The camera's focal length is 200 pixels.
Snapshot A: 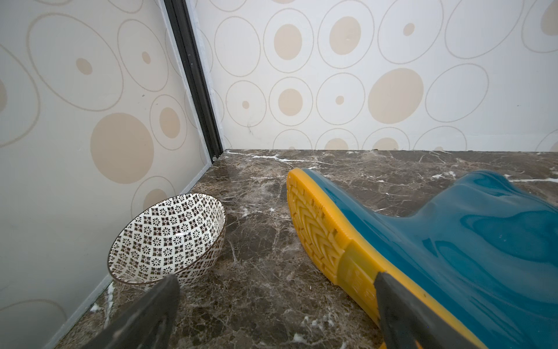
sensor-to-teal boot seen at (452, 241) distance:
18 centimetres
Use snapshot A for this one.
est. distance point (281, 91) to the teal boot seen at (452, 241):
39 centimetres
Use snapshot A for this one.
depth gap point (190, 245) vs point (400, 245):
9 centimetres
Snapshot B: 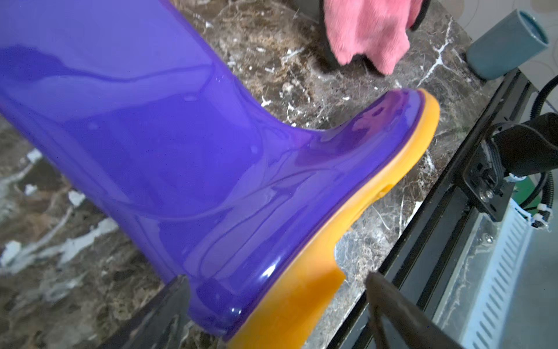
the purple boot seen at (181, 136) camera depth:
15 centimetres
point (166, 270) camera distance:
12 centimetres
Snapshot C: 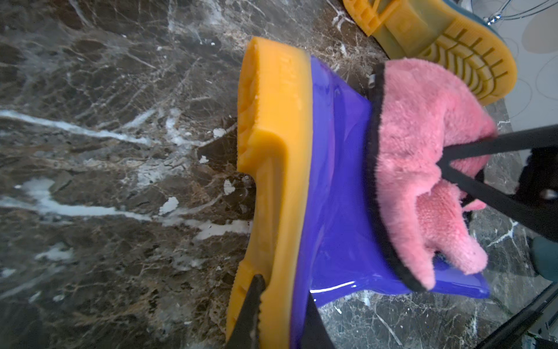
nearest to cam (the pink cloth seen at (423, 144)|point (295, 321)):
point (295, 321)
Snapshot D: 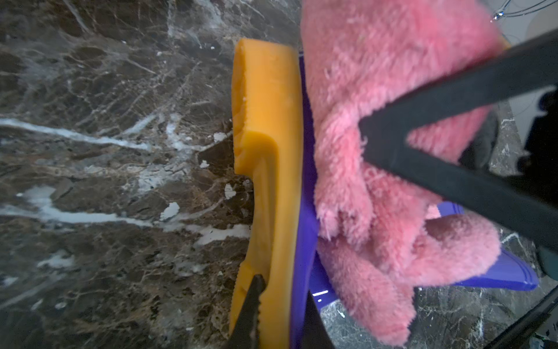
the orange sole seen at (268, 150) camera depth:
9 centimetres
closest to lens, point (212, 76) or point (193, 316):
point (193, 316)
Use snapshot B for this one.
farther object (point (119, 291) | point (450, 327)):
point (450, 327)
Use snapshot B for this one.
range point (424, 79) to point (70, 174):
43 centimetres
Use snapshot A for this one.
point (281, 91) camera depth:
45 centimetres
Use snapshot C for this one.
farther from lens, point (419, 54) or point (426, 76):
point (419, 54)
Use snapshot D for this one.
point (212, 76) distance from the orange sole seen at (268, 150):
10 centimetres
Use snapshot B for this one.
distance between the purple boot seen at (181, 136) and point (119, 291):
10 centimetres
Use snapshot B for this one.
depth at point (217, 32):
21 centimetres
